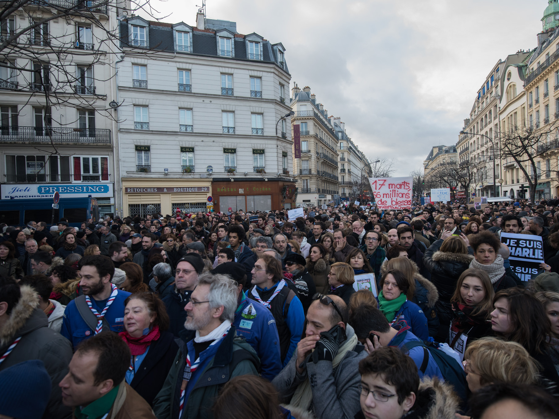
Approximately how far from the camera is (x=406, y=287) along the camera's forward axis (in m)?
3.60

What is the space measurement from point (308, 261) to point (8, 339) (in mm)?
4021

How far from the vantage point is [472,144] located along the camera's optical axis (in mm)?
70991

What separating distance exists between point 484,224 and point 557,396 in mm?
6667

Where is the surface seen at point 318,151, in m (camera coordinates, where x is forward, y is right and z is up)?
(57.42, 6.47, 9.67)

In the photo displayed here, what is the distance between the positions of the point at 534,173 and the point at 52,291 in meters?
26.3

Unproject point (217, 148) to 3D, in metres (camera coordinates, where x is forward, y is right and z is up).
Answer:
(31.61, -5.70, 5.68)

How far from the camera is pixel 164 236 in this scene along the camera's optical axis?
28.4 feet

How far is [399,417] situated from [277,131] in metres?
33.5

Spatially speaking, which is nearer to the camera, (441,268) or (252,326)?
(252,326)

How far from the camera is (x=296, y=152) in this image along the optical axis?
4558 cm

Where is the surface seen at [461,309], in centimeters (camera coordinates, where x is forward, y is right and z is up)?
(331, 175, -96)

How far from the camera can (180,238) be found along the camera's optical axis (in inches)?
381

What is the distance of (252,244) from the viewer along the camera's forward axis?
831cm

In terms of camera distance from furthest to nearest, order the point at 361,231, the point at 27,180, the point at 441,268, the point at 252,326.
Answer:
the point at 27,180, the point at 361,231, the point at 441,268, the point at 252,326

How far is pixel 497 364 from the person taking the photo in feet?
6.76

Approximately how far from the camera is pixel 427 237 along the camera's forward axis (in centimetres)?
869

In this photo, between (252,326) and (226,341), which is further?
(252,326)

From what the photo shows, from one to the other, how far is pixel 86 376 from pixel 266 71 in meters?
34.0

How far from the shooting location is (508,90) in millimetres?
49060

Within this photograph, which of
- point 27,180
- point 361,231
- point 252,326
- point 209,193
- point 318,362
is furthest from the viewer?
point 209,193

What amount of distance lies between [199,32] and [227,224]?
87.9 feet
